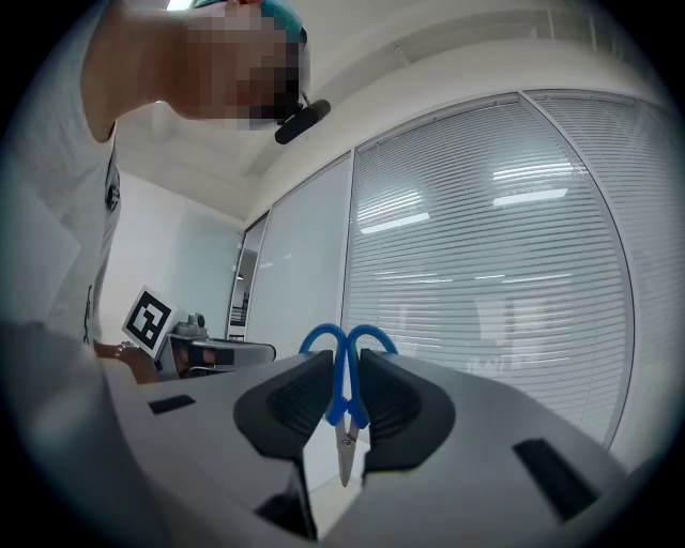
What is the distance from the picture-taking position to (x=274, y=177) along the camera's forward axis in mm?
1835

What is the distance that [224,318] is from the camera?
1817 millimetres

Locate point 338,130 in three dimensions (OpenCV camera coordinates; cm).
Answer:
(-4.7, -125.6, 117.7)

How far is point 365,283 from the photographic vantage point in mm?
694

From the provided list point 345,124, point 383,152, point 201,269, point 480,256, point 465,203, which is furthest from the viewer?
point 201,269

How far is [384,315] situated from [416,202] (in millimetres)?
485

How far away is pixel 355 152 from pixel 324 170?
0.284 metres

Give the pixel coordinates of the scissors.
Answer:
[343,402]

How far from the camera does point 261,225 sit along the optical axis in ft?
6.152

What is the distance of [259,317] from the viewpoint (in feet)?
3.889

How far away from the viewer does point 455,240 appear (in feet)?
1.634

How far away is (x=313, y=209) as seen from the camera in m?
1.072

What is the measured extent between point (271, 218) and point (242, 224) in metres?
0.944

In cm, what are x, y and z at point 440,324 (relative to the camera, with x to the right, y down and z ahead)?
(31.4, 17.6, 46.9)

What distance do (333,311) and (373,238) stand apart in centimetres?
38.8

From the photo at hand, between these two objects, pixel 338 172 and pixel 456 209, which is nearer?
pixel 456 209

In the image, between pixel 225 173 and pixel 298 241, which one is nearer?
pixel 298 241

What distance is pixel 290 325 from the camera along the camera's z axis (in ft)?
3.003
